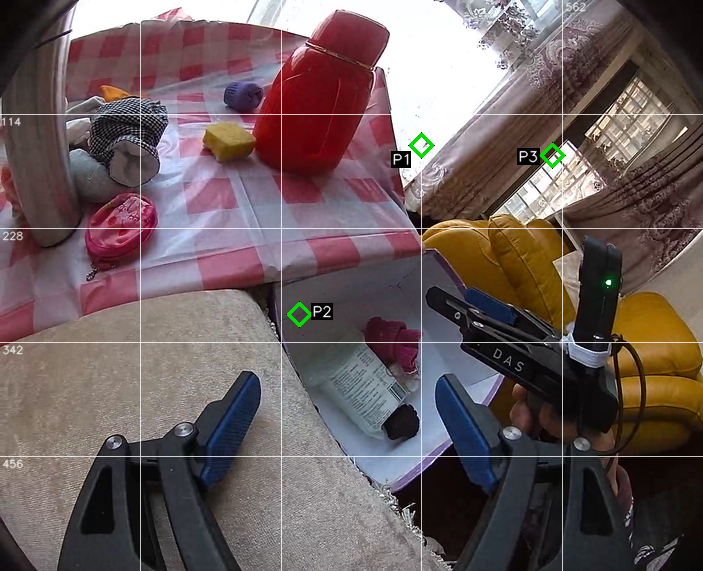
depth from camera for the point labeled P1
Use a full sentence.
Relative to the camera, the point labeled P1 sits at a depth of 1104 mm.

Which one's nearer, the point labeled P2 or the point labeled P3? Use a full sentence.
Of the point labeled P2 and the point labeled P3, the shallower in depth is the point labeled P2.

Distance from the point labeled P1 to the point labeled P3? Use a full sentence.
The distance of the point labeled P3 from the point labeled P1 is about 1157 mm.

